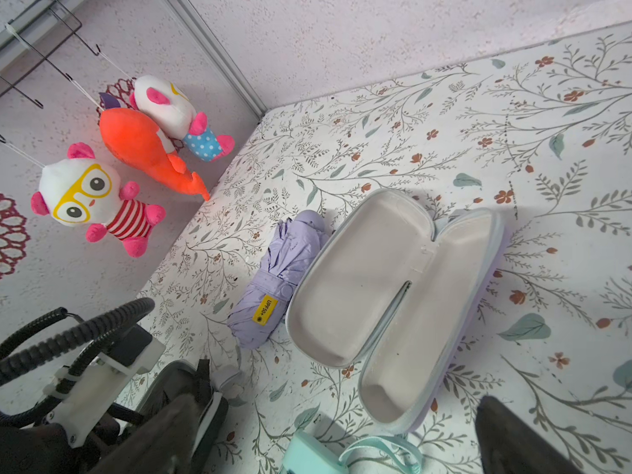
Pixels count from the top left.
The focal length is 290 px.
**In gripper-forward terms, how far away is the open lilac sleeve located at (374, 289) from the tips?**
189 millimeters

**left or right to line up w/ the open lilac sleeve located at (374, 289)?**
right

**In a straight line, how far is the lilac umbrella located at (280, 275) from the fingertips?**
255 millimeters

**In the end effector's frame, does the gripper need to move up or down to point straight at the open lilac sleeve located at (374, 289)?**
down

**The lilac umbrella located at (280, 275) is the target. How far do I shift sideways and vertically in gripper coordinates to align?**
69 millimeters to the left; 88 millimeters down

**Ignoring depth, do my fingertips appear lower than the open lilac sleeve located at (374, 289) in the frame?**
yes

